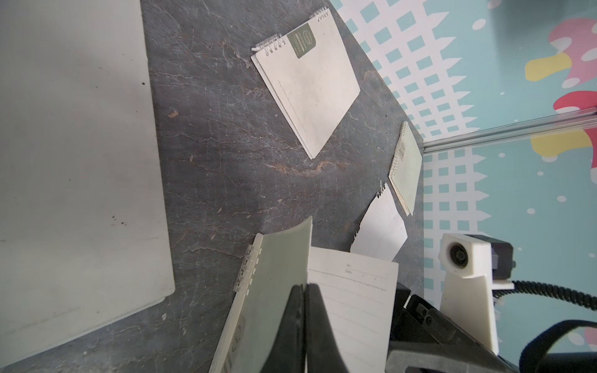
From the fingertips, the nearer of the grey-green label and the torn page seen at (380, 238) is the grey-green label.
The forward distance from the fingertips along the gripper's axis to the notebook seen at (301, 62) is 0.28 m.
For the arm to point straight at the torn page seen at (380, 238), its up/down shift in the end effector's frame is 0.21 m down.
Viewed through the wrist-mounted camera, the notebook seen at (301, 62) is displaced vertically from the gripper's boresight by 0.09 m up.
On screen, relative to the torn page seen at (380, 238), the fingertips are lower.
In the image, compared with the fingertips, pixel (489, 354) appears lower.
